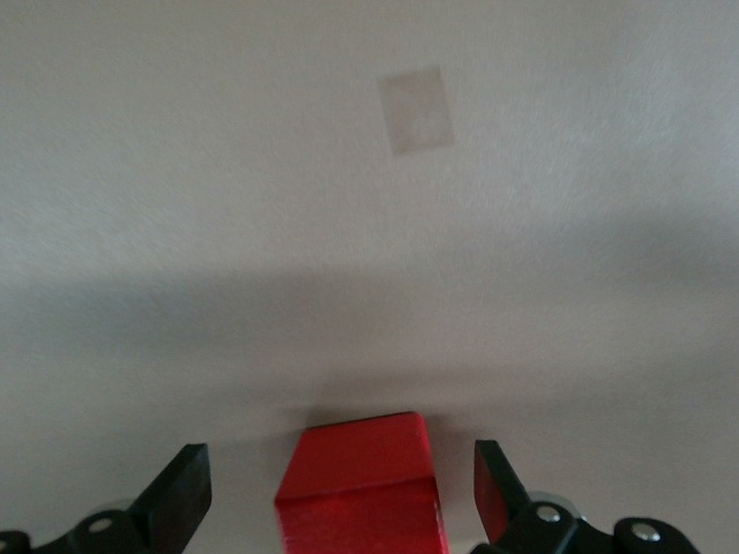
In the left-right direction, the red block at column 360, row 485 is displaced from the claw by 0.7 centimeters to the right.
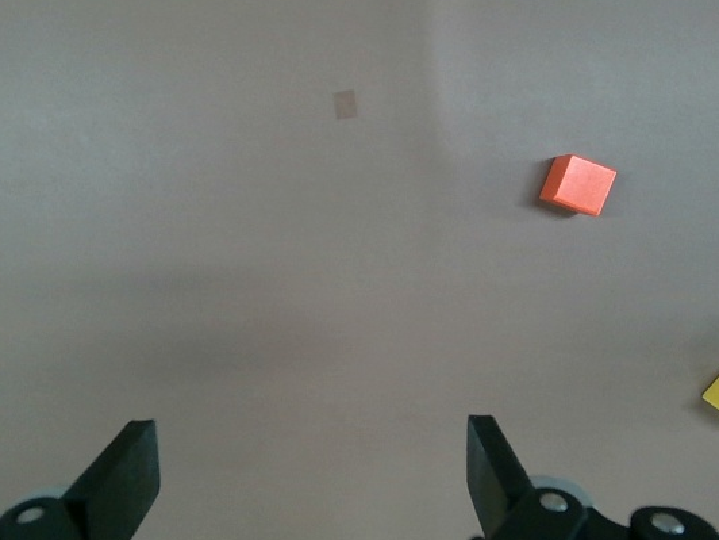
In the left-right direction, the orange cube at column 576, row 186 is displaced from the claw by 23.9 centimeters to the right.
